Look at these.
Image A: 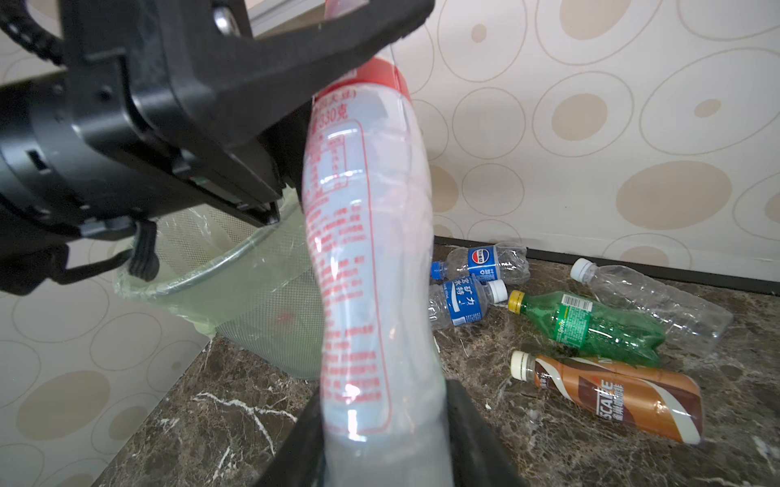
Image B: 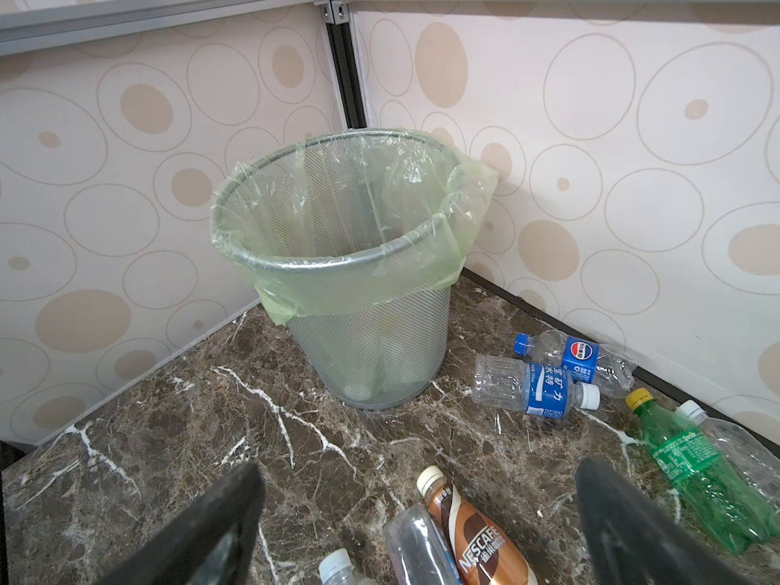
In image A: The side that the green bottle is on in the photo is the right.
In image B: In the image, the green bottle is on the right.
